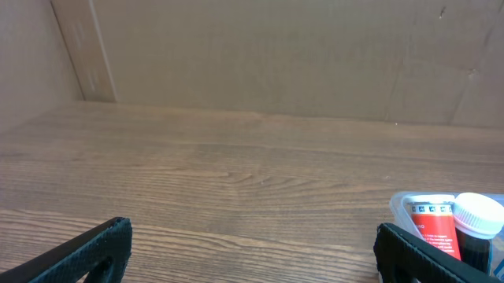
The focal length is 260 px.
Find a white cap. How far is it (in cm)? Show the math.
Position in the image: (476, 215)
Edges: (470, 235), (485, 197)
Size in pixels = √((485 − 470)² + (235 − 197)²) = 41 px
Physical size ≈ 3.2 cm
Depth = focal length × physical size ÷ size in pixels = 260 × 3.2 ÷ 41 = 20.3 cm
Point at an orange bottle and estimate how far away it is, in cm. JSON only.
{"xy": [431, 222], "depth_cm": 19.5}
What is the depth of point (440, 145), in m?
0.503
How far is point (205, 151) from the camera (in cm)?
46.4
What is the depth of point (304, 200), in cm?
35.9
